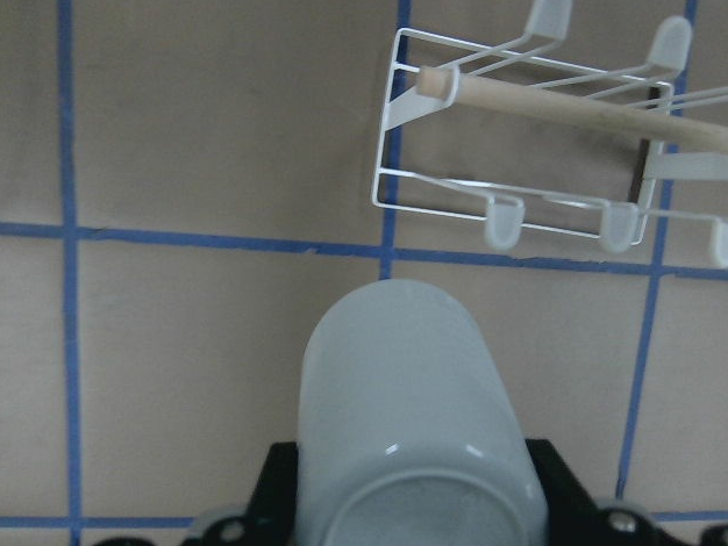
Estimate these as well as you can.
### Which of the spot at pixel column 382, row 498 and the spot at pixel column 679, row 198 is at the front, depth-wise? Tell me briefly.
The nearer one is the spot at pixel column 382, row 498.

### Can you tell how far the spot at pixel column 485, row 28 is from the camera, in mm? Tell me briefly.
Roughly 413 millimeters from the viewpoint.

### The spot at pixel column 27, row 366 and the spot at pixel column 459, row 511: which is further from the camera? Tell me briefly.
The spot at pixel column 27, row 366 is further away.

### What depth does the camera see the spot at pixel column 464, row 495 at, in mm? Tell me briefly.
Roughly 113 millimeters from the viewpoint.

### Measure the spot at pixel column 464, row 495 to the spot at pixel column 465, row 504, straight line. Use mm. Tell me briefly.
Looks like 2 millimeters.

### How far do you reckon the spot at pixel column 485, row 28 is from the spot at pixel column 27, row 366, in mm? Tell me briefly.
436 millimeters or so.

